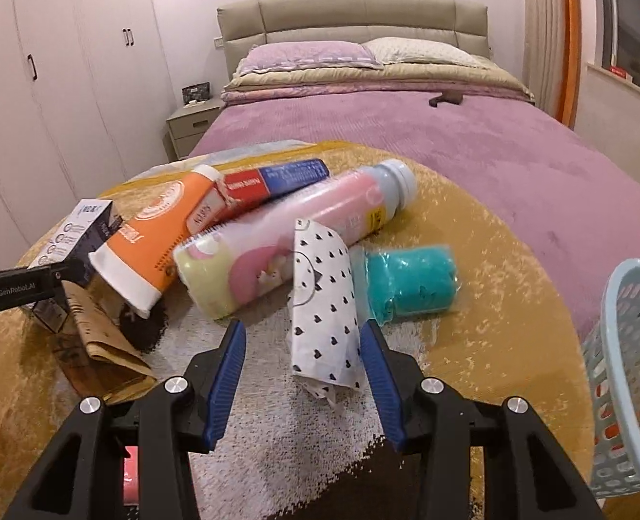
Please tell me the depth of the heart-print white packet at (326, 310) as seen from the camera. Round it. around 12 cm
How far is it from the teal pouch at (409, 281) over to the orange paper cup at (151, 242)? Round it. around 16 cm
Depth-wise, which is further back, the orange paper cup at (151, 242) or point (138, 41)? point (138, 41)
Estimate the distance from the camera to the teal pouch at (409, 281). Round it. around 16 cm
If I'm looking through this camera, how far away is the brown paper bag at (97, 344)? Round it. around 12 cm
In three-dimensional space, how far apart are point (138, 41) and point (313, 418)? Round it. around 220 cm
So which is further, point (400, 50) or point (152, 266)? point (400, 50)
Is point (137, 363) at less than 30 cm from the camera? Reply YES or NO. YES
